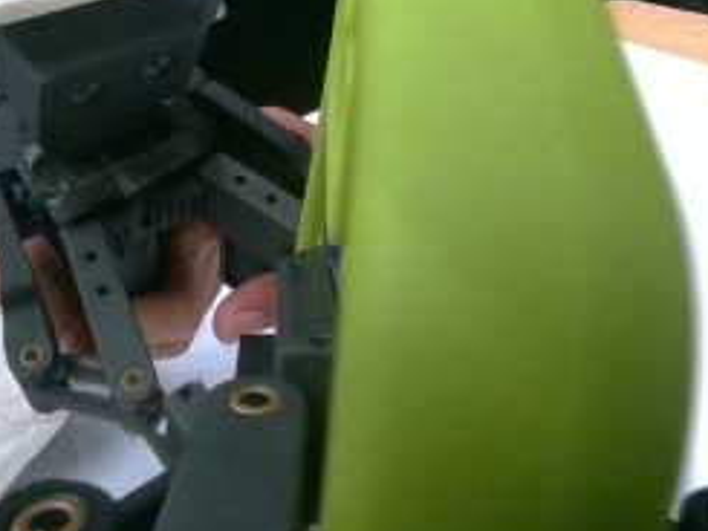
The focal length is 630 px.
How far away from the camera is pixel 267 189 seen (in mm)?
160

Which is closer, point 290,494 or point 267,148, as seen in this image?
point 290,494

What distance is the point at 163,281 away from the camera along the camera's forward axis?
7.23 inches

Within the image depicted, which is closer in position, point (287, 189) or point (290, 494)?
point (290, 494)

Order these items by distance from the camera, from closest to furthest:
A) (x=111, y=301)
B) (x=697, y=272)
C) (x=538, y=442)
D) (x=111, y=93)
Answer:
(x=538, y=442) → (x=111, y=301) → (x=111, y=93) → (x=697, y=272)

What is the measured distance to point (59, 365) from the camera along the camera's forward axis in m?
0.126

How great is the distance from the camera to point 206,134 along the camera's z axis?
165 mm

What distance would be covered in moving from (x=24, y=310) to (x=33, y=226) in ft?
0.084

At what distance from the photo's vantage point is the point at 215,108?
169 millimetres

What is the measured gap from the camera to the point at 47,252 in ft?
0.485

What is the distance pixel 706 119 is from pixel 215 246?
0.356 meters

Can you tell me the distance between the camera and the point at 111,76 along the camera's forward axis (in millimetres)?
149

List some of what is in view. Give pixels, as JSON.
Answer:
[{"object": "case", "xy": [501, 281]}]

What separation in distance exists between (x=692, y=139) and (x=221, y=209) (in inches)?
13.51

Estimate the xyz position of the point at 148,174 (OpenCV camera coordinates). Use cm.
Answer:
(-5.5, -2.4, 16.3)

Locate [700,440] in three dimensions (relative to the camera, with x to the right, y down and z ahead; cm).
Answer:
(13.2, 6.7, 25.9)

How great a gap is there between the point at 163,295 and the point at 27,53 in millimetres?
77

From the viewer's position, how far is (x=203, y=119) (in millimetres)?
166
